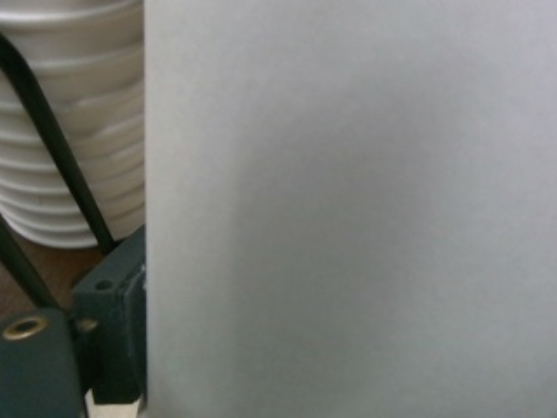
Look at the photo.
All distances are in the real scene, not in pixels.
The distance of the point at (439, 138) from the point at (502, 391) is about 0.04 meters.
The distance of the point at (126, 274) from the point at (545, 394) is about 0.08 meters.
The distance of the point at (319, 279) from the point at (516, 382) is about 0.04 meters.
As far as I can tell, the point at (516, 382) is 0.06 meters from the camera.
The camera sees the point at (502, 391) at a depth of 0.06 meters.
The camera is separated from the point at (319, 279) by 0.06 meters.
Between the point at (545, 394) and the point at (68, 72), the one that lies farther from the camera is the point at (68, 72).
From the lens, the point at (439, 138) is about 0.05 meters away.
